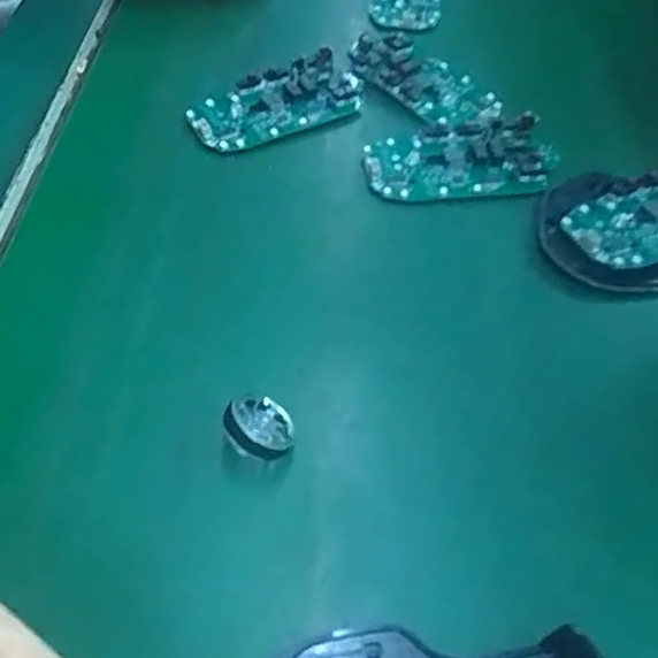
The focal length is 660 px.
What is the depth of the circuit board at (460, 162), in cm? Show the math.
Endpoints: (365, 176), (555, 150)
Actual size ~ 9.5 cm
Size in pixels = sqrt((555 - 365)**2 + (176 - 150)**2) = 192 px
Depth = focal length * actual size / size in pixels = 660 * 9.5 / 192 = 32.7 cm
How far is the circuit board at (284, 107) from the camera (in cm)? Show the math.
Endpoints: (194, 135), (355, 76)
Actual size ~ 9.0 cm
Size in pixels = sqrt((355 - 194)**2 + (135 - 76)**2) = 171 px
Depth = focal length * actual size / size in pixels = 660 * 9.0 / 171 = 34.7 cm
